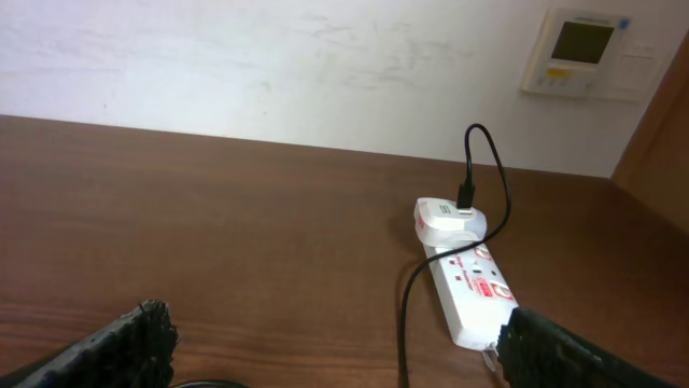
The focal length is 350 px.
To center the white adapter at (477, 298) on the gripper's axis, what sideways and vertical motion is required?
Aligning the claw with the white adapter at (477, 298) in the end effector's frame takes 118 millimetres to the right and 139 millimetres down.

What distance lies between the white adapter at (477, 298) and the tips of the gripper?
The straight-line distance between the gripper tips and the white adapter at (477, 298) is 249 millimetres.

